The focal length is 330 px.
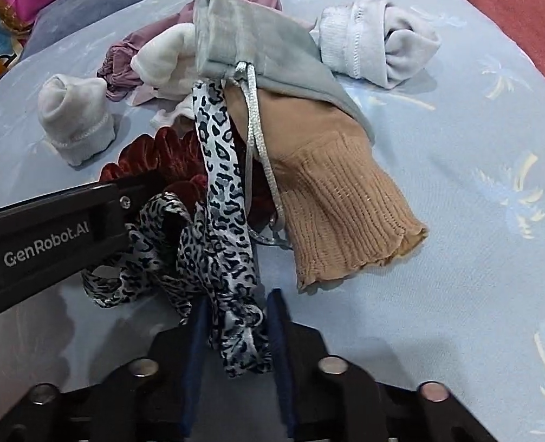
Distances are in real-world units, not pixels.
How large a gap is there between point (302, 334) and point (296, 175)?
0.181 ft

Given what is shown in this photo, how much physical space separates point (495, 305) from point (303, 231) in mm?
82

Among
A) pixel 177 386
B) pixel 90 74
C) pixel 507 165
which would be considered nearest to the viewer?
pixel 177 386

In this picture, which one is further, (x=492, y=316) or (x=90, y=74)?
(x=90, y=74)

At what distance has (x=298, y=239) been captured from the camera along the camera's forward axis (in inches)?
4.81

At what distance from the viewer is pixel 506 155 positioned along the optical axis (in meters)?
0.137

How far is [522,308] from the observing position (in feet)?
0.335

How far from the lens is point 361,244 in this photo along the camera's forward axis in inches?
4.48

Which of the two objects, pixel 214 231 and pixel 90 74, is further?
pixel 90 74

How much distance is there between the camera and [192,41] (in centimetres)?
12.5

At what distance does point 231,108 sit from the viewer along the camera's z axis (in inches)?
4.72

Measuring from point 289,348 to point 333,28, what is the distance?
0.518 ft

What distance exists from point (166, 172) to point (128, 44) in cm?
12.0

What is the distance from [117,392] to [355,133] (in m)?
0.120

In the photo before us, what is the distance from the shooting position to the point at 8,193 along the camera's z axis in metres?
0.201

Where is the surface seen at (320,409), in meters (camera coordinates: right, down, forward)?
(0.012, 0.043, 0.067)

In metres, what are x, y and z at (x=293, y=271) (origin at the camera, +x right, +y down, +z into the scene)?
(0.008, 0.019, 0.129)

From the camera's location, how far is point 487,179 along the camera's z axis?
133 millimetres

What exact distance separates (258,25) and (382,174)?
8.0 cm

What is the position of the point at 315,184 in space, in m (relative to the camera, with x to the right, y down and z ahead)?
(0.015, -0.013, 0.118)

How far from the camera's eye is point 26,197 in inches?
7.52

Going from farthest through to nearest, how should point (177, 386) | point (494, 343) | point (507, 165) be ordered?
point (507, 165)
point (494, 343)
point (177, 386)

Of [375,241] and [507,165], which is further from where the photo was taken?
[507,165]
